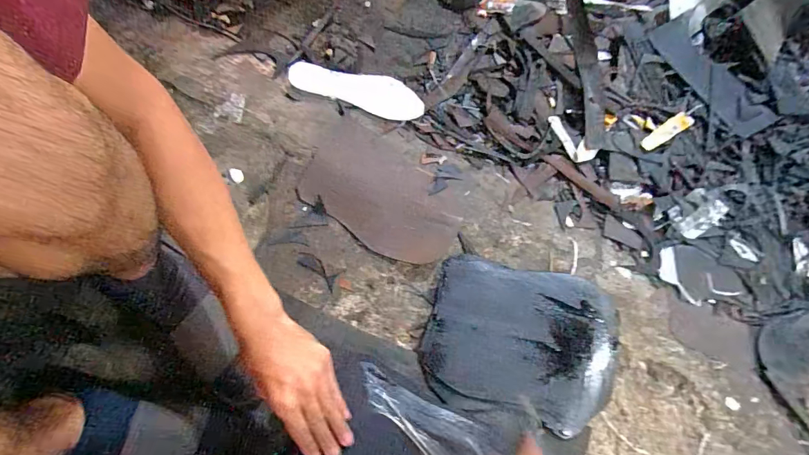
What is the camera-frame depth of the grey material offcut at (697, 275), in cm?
69.0
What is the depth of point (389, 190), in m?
0.666
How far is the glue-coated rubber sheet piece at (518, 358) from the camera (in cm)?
61.6
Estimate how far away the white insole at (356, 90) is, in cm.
75.2
